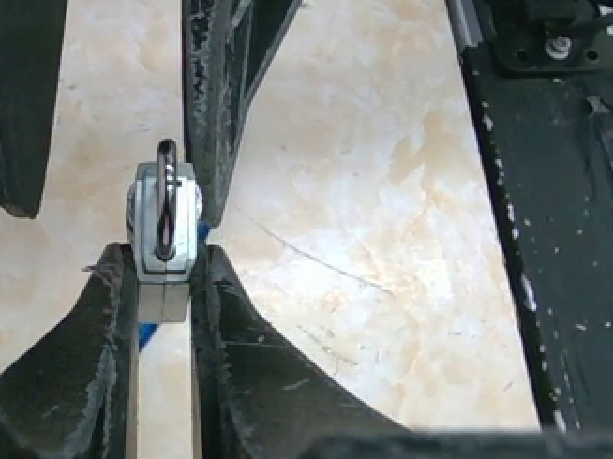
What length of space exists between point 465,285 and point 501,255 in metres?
0.03

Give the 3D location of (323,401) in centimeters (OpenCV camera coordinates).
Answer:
(0.1, 1.7, 8.2)

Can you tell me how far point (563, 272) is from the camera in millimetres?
432

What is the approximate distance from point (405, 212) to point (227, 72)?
28.0 cm

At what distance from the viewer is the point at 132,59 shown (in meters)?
0.42

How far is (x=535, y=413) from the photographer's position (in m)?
0.40

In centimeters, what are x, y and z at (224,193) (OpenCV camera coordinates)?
(-1.7, -0.7, 16.1)

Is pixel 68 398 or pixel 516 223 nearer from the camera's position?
pixel 68 398

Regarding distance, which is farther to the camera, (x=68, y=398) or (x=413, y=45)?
(x=413, y=45)

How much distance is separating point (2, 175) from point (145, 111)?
0.873 ft

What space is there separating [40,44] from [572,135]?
1.168 ft

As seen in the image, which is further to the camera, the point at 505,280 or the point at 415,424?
the point at 505,280

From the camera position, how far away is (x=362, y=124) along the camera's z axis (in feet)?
1.45

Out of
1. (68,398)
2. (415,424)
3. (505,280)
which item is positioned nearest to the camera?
(68,398)

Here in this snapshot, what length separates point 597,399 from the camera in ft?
1.35

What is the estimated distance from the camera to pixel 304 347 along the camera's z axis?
0.39 m

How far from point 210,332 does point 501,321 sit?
1.090 feet

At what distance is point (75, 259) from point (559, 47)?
0.29 metres

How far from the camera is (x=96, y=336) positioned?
0.10m

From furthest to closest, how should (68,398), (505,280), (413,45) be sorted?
(413,45)
(505,280)
(68,398)

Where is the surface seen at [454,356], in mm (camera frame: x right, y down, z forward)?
(67, 59, 405)

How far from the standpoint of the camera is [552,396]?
40.7 cm

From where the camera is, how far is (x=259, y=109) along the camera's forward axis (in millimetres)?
430
